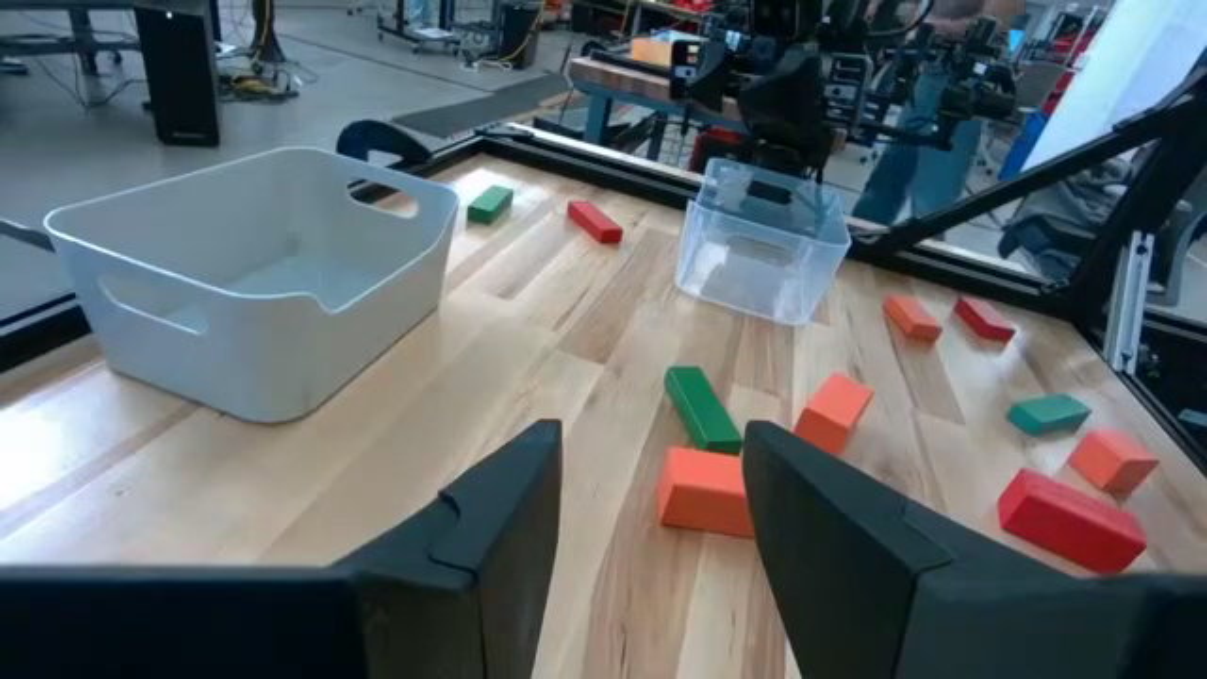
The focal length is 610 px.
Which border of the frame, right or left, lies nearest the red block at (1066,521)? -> right
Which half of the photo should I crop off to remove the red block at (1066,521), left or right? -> right
